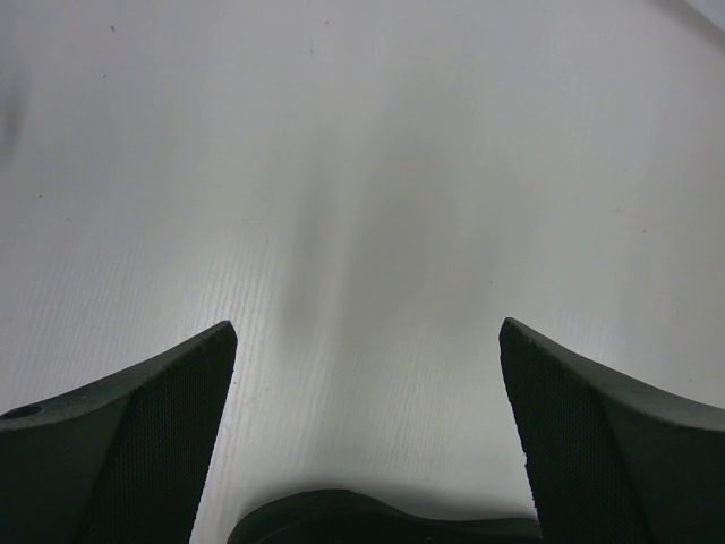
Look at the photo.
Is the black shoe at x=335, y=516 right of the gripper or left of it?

Easy: left.

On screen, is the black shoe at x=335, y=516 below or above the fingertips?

In the 2D image, the black shoe at x=335, y=516 is below the fingertips.

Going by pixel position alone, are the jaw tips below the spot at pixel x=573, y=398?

No.

